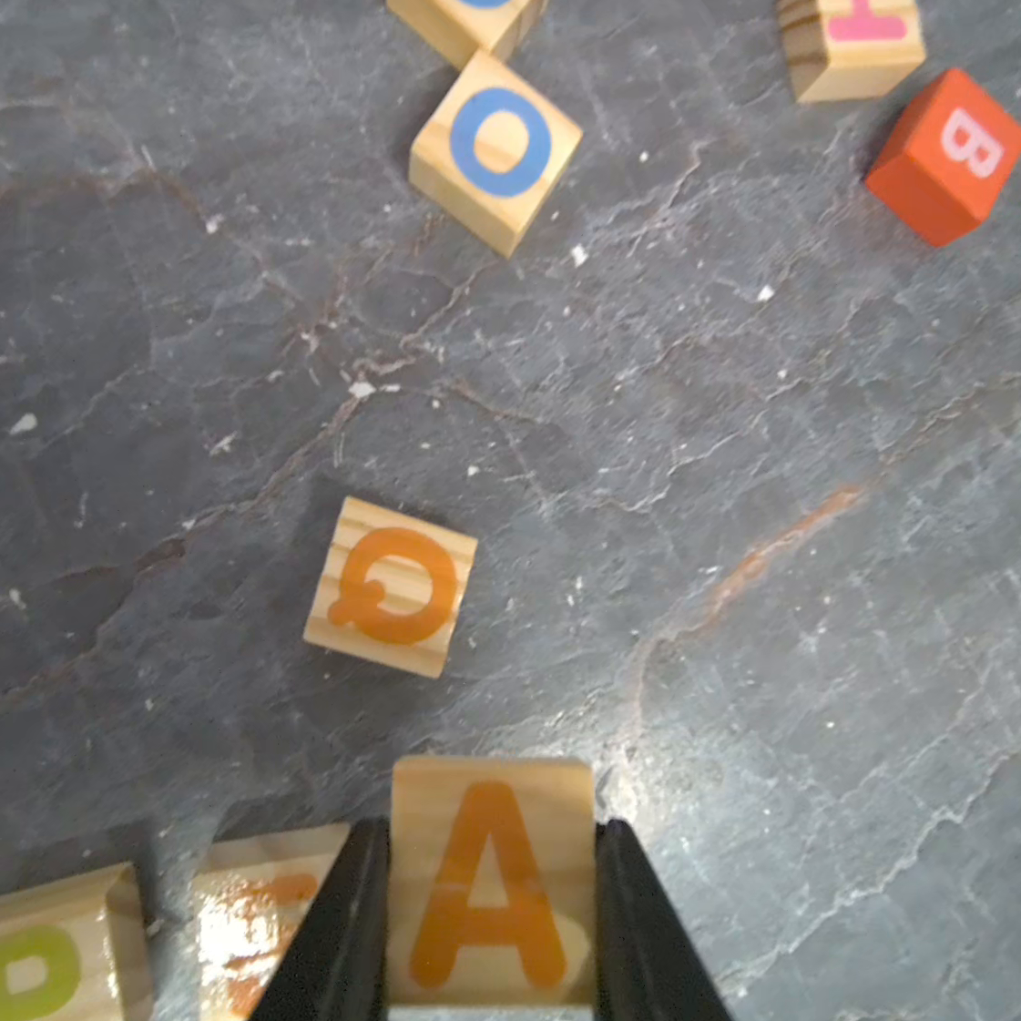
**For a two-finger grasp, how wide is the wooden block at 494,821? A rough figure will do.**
1 in

